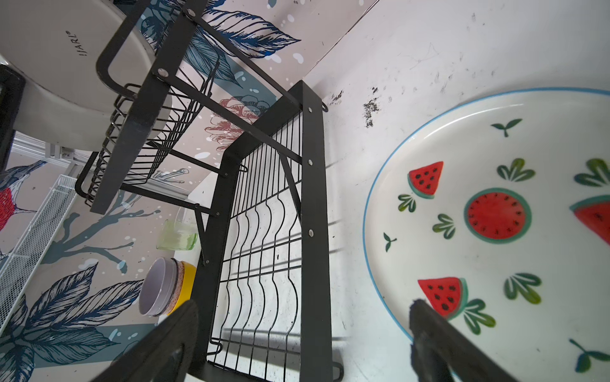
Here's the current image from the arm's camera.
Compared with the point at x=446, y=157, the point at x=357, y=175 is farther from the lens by 9.4 cm.
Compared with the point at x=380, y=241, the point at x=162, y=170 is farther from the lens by 61.3 cm.
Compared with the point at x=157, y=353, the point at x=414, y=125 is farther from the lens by 19.6 cm.
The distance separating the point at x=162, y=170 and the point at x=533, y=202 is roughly 100.0 cm.
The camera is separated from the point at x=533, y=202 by 15.6 cm.
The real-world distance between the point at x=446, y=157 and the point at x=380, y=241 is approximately 10.2 cm.
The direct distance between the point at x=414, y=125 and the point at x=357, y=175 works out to 9.1 cm.
